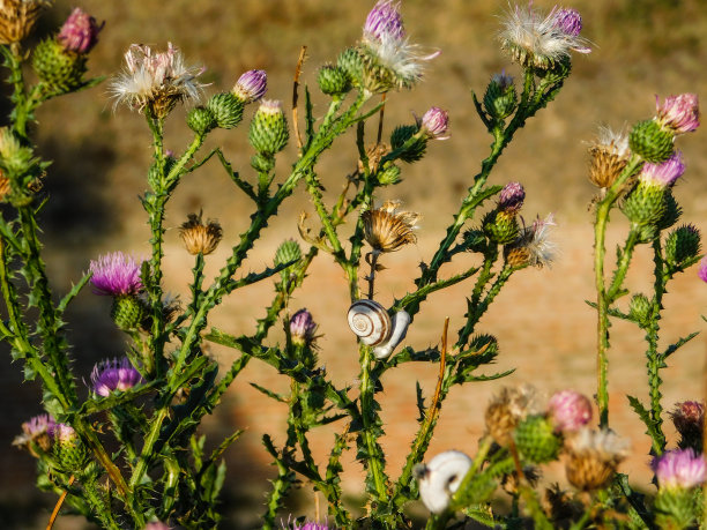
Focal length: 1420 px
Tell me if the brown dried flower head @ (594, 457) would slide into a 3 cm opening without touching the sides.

Yes.

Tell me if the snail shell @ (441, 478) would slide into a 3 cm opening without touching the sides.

Yes.

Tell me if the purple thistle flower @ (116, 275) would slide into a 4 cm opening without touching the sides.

Yes.

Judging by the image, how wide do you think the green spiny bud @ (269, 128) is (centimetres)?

From the image, the width of the green spiny bud @ (269, 128) is estimated at 1.1 cm.

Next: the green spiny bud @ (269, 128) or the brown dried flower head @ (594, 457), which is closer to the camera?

In this photo, of the green spiny bud @ (269, 128) and the brown dried flower head @ (594, 457), the one closer to the camera is the brown dried flower head.

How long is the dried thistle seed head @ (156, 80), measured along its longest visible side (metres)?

A ruler laid along the dried thistle seed head @ (156, 80) would read about 0.030 m.

